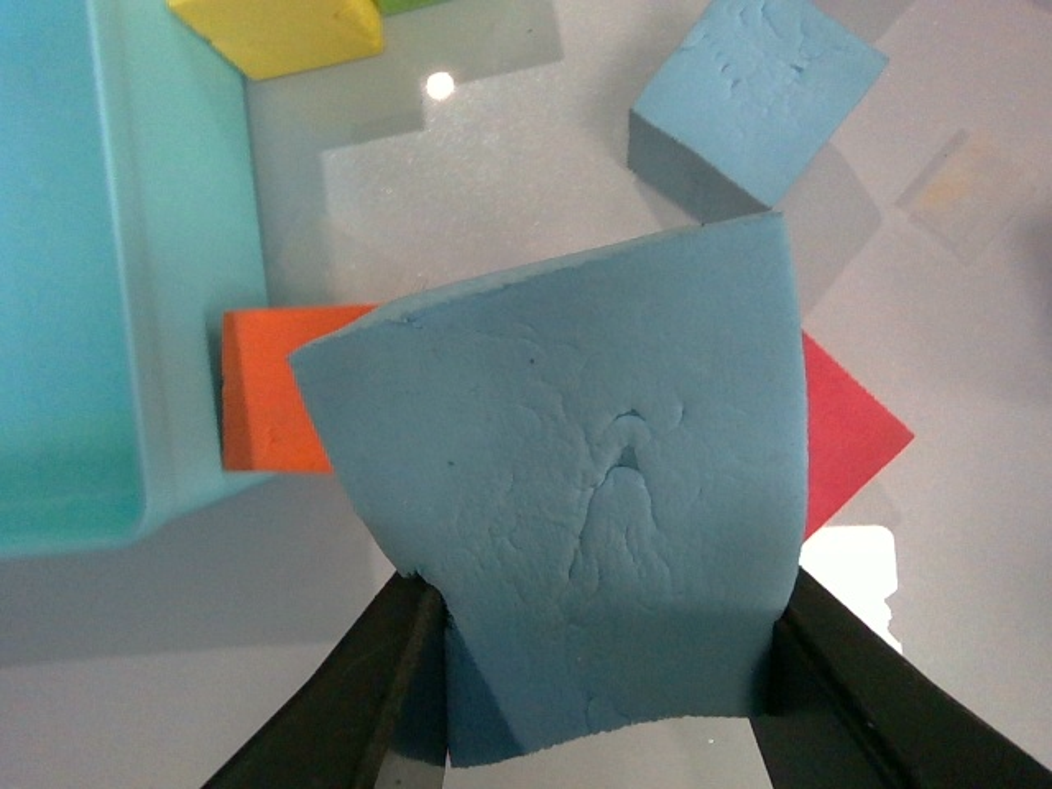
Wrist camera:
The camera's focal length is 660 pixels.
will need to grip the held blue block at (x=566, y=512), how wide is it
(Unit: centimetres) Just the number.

5.5

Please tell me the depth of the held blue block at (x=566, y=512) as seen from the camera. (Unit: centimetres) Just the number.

8.2

